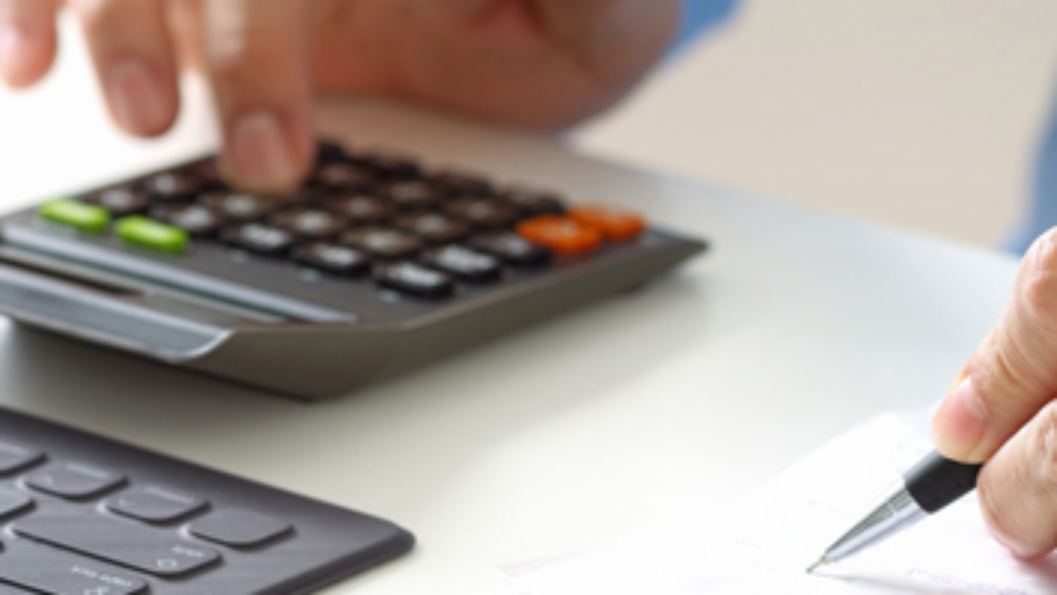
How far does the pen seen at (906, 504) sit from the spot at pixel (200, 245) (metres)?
Approximately 0.184 m.
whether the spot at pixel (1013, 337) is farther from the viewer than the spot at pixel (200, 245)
No.
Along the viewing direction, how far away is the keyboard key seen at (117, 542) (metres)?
Roughly 0.417 m.
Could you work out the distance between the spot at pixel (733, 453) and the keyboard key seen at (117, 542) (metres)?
That's roughly 0.125 m.
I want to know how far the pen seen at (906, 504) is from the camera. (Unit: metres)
Roughly 0.411 m.
